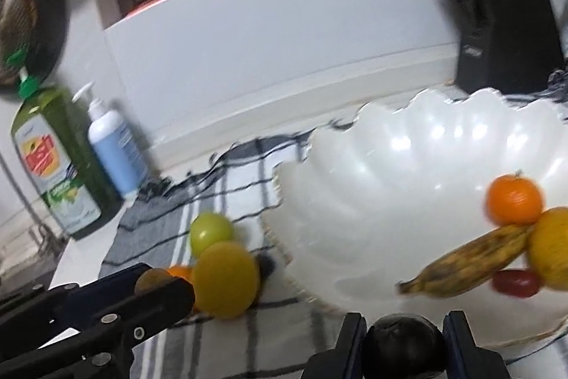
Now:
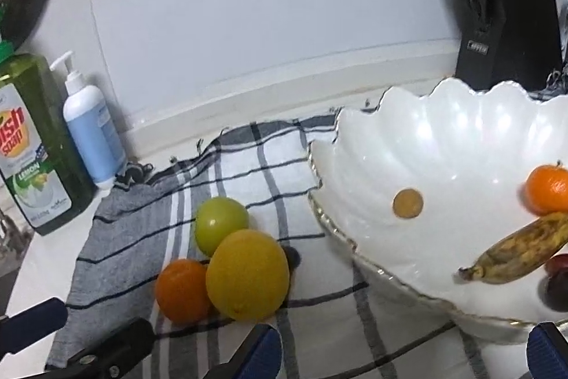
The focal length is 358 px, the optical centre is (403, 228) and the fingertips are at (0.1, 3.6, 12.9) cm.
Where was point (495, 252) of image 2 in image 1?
[435, 267]
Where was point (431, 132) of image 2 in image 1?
[407, 144]
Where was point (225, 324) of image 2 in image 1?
[208, 320]
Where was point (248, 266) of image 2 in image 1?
[219, 273]
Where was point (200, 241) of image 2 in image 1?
[193, 249]
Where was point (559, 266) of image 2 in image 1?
[503, 282]
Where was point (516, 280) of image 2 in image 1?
[458, 295]
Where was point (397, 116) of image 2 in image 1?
[370, 131]
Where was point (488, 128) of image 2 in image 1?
[465, 138]
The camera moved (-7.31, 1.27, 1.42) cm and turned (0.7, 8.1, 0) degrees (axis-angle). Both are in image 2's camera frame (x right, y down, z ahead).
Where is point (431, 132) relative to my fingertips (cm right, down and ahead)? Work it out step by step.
Same point in image 1: (407, 144)
Lens distortion: small
Without the rotation = (407, 144) rotated by (-0.7, -8.1, 0) degrees = (356, 148)
Parallax in x = 356 - 431 = -75 px
Pixels from centre = 356 - 403 = -47 px
Depth = (focal length * move right - pixels from centre * move ahead) / parallax = (358 * (-7.31) - (-47) * 1.42) / (-75) = (-2616.98 - (-66.74)) / (-75) = -2550.24 / (-75) = 34.0 cm
Right of the camera ~ 2.7 cm
Down from the camera ~ -9.3 cm
Offset = (right, down, depth) - fingertips = (2.7, -9.3, 34.0) - (0.1, 3.6, 12.9) = (2.6, -12.9, 21.1) cm
Between the fingers? no
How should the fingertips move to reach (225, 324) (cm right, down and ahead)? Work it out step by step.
Same point in image 1: (208, 320)
Lens distortion: too large to triangulate
Estimated depth ~ 21.6 cm
Right of the camera ~ -12.1 cm
Down from the camera ~ 6.5 cm
Offset = (right, down, depth) - fingertips = (-12.1, 6.5, 21.6) - (0.1, 3.6, 12.9) = (-12.2, 2.9, 8.7) cm
Between the fingers? no
